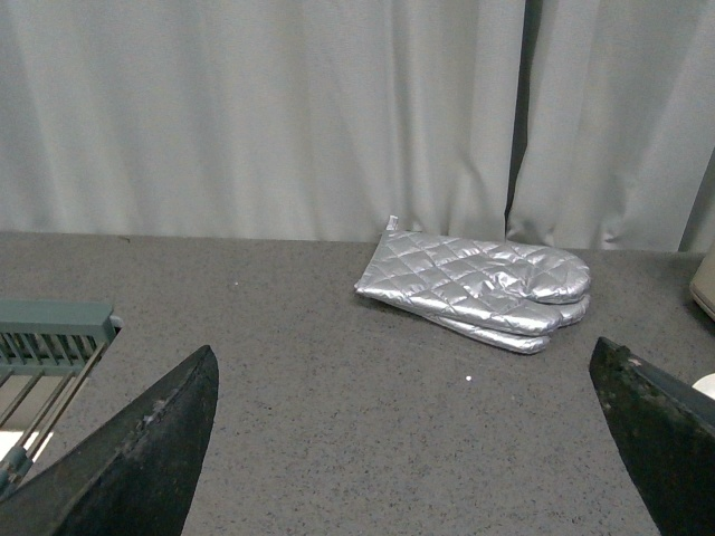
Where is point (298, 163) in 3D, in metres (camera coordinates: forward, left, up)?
(0.598, 0.078, 0.149)

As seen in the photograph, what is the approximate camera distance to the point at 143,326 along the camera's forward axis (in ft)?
1.65

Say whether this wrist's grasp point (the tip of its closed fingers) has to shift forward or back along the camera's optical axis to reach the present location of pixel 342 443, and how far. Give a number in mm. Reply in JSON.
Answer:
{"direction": "forward", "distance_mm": 280}

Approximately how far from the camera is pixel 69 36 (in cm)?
52.2

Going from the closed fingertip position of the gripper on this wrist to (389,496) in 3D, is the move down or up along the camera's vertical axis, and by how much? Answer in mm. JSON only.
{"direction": "down", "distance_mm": 154}

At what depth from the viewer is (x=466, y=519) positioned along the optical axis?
0.33m

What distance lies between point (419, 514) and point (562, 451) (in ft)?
0.46

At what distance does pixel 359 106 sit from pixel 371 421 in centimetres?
37.3

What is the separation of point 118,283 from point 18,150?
242 millimetres

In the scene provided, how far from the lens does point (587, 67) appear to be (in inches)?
20.13

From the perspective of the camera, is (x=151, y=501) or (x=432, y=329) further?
(x=432, y=329)

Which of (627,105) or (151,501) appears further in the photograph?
(627,105)

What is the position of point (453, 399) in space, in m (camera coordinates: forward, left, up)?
(0.426, -0.092, -0.119)

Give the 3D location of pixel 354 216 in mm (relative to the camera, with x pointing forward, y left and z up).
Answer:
(637, 4, 83)

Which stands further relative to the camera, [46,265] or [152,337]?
[46,265]

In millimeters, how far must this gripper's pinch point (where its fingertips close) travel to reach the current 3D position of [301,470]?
299

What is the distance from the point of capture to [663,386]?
0.259 ft

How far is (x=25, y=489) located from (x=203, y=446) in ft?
0.11

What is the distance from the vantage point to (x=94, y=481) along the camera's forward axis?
0.06m

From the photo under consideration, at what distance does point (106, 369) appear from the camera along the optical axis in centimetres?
45.1

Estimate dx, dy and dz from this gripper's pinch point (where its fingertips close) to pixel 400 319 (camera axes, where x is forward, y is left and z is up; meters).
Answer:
(0.417, -0.040, -0.034)

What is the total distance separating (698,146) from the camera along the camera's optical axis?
1.874ft

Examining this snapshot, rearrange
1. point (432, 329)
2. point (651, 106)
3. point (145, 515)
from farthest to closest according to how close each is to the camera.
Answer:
point (651, 106) > point (432, 329) > point (145, 515)

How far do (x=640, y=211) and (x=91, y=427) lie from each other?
2.350 feet

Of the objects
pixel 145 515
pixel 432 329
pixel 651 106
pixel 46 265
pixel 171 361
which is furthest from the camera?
pixel 46 265

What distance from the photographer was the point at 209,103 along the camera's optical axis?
22.02 inches

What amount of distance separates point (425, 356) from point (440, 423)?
3.38 inches
